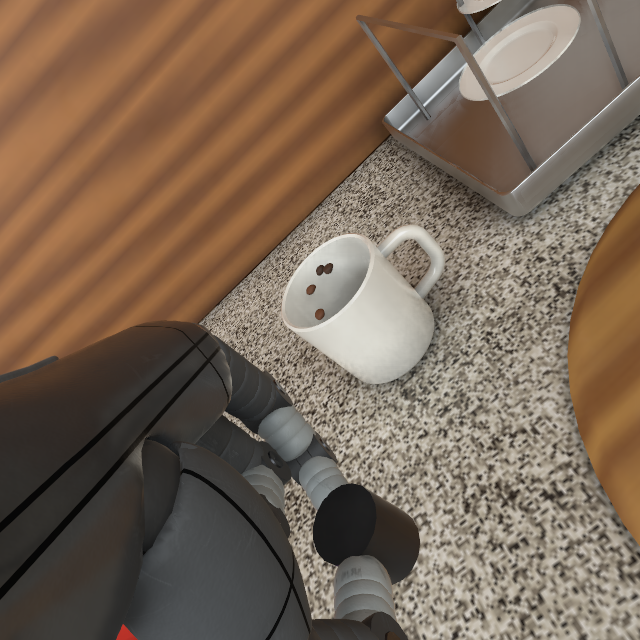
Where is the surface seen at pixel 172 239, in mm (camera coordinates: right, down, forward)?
(-179, -97, 639)

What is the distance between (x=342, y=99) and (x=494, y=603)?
52.3 cm

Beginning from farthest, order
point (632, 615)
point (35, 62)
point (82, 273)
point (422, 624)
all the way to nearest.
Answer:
point (82, 273) > point (35, 62) > point (422, 624) > point (632, 615)

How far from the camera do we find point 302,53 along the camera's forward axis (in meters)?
0.57

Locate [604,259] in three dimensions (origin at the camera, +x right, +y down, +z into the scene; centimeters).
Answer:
(18.3, -3.9, 33.9)

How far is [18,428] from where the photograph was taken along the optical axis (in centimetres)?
6.0

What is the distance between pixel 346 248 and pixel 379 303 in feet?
0.23

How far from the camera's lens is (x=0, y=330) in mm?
639

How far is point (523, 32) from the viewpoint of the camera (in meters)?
0.44

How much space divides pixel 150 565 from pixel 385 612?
64 mm

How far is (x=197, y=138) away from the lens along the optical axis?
585 millimetres

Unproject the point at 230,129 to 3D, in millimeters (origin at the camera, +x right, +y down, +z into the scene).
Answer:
(-100, -213, 590)

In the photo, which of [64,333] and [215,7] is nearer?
[215,7]

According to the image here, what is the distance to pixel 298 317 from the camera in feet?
1.39

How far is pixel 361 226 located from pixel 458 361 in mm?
236

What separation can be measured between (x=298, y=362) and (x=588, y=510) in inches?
11.60

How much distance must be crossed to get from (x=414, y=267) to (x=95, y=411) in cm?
43.2

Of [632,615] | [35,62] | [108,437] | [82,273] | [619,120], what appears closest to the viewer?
[108,437]

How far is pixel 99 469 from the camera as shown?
0.207 feet

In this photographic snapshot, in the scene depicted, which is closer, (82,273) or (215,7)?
(215,7)

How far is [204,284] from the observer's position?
26.89 inches

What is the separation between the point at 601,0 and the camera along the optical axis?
0.50 meters

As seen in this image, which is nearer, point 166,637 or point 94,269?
point 166,637
